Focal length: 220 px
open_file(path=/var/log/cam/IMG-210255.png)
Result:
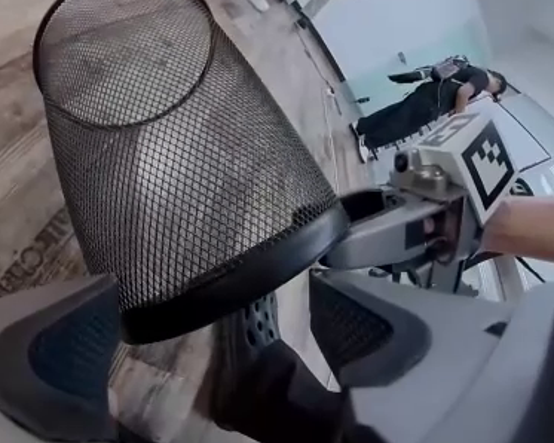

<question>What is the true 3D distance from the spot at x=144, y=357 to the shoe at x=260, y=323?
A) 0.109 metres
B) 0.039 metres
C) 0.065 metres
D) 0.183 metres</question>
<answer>D</answer>
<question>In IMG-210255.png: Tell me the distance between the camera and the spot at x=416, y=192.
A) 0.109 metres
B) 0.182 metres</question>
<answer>B</answer>
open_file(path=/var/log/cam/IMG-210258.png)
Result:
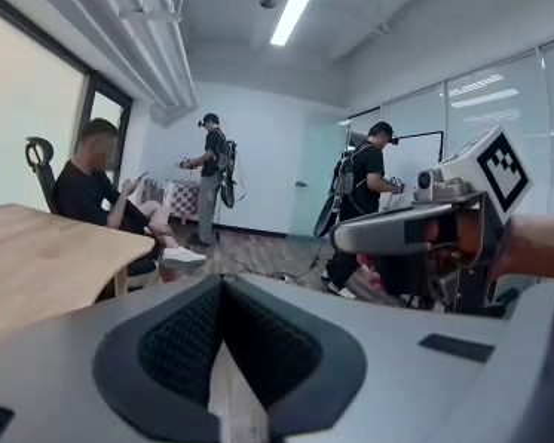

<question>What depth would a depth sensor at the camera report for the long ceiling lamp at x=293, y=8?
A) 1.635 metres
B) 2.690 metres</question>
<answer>A</answer>
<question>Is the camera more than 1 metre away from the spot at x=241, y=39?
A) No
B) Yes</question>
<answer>B</answer>
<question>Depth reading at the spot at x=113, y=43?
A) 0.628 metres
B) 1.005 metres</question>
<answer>B</answer>
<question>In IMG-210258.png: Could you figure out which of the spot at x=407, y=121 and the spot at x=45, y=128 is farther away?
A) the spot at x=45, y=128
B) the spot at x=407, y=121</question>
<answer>B</answer>
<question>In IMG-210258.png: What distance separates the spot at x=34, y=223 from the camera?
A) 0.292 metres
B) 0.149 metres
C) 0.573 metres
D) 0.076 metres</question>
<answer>C</answer>
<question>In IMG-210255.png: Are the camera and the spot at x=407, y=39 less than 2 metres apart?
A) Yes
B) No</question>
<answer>B</answer>
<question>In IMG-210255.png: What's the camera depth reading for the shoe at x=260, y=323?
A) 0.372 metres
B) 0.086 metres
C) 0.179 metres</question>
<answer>A</answer>
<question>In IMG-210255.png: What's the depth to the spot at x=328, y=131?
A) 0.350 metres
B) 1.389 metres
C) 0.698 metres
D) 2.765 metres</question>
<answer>B</answer>
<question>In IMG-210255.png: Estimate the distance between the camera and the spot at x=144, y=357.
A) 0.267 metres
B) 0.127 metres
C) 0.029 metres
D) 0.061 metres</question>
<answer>A</answer>
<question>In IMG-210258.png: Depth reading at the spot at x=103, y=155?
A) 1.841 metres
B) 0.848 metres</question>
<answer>B</answer>
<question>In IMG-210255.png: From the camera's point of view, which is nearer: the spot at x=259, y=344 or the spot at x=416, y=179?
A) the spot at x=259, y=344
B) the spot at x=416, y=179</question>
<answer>B</answer>
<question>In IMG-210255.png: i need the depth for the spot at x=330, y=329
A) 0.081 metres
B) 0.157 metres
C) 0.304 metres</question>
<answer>A</answer>
